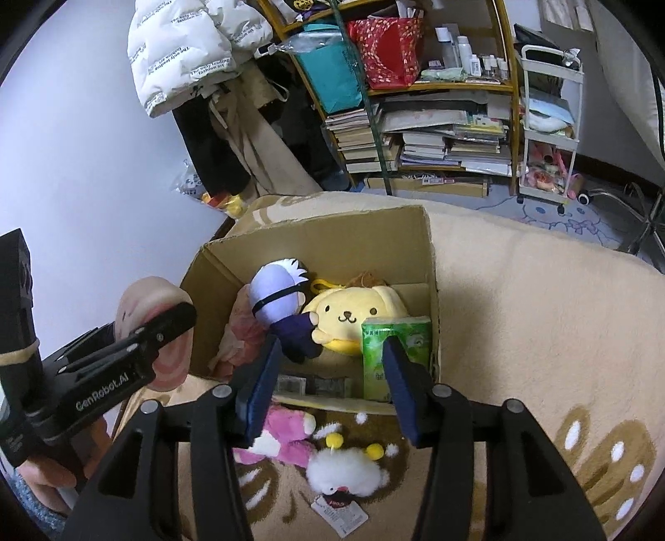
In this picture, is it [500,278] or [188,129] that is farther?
[188,129]

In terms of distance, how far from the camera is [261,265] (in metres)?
0.29

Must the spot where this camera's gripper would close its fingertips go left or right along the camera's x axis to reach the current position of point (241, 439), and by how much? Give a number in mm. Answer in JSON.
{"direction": "left", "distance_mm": 27}

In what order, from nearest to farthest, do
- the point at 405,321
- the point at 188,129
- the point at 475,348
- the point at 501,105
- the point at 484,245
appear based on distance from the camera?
the point at 405,321 < the point at 475,348 < the point at 484,245 < the point at 501,105 < the point at 188,129

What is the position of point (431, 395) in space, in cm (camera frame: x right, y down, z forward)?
(3.1, 3.7, 6.9)

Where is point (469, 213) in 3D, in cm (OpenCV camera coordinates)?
(18.7, -8.6, 30.8)

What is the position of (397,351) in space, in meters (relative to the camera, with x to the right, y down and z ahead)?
(0.026, 0.030, 0.097)

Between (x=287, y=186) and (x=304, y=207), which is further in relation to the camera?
(x=287, y=186)

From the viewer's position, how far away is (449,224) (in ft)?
0.98

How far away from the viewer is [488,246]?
26.3 cm

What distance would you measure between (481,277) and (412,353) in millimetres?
136

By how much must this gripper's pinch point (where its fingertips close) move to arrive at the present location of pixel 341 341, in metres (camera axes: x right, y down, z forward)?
(0.008, 0.024, 0.102)

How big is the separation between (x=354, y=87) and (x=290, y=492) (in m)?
0.94

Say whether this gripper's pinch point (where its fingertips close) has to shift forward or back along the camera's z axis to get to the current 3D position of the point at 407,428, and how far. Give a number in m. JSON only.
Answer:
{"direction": "back", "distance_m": 0.065}

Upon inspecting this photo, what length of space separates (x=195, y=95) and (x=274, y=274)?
0.73m

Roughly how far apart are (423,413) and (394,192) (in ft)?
3.32

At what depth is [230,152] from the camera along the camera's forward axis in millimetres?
848

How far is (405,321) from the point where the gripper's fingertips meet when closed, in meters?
0.08

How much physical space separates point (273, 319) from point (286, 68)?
1029 mm

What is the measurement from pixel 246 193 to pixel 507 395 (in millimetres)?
1077

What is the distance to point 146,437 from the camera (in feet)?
0.15

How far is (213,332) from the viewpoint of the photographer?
280mm

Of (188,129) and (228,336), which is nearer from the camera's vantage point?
(228,336)

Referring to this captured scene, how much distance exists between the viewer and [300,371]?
25.5 centimetres

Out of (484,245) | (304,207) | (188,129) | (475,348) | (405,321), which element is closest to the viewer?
(405,321)

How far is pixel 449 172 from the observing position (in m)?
0.85

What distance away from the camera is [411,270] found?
0.815ft
